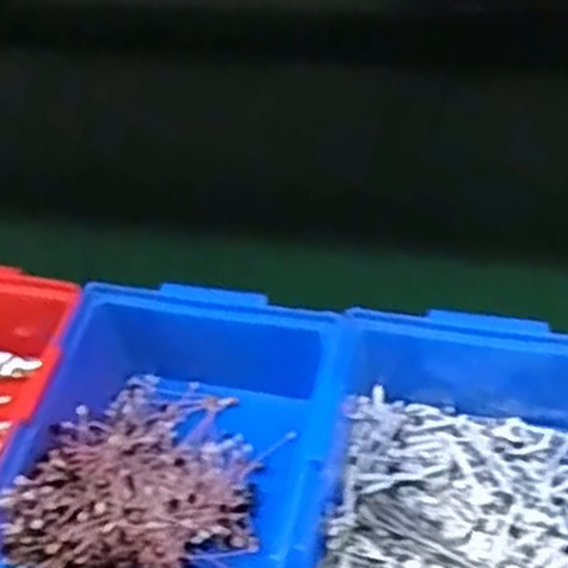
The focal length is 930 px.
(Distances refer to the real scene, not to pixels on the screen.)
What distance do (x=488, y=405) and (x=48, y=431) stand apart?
200 millimetres

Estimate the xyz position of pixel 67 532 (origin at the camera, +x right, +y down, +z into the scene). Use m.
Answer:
(-0.087, 0.100, 0.362)

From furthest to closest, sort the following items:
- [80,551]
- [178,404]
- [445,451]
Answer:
[178,404] → [445,451] → [80,551]

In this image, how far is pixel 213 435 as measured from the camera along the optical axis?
42.7 cm

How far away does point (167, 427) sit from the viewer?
0.43m

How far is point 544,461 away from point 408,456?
5.9 centimetres

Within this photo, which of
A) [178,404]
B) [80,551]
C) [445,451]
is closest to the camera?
[80,551]

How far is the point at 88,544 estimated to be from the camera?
14.22 inches

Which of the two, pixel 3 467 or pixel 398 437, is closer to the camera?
pixel 3 467

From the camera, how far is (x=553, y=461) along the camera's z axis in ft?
1.32

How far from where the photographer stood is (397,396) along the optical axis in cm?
43.3

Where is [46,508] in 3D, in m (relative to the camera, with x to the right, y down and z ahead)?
(-0.095, 0.090, 0.362)

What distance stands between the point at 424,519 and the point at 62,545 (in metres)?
0.15

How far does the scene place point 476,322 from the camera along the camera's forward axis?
15.52 inches

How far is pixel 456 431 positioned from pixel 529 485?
43 mm

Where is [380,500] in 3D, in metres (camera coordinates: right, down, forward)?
(0.041, 0.093, 0.390)

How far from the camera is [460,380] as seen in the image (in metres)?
0.44

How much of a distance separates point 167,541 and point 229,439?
0.07 meters

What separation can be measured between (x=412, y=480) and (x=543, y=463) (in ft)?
0.19

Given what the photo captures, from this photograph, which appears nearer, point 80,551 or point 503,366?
point 80,551

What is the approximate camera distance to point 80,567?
1.169 ft

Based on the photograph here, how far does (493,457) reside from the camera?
40.2cm
